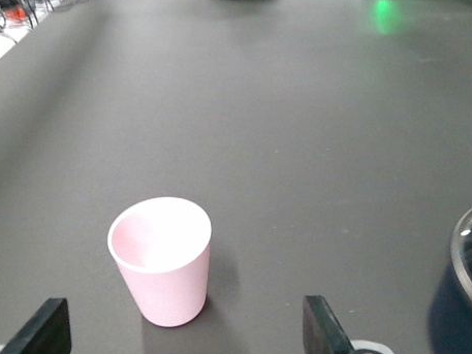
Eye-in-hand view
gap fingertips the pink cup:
17.4 cm
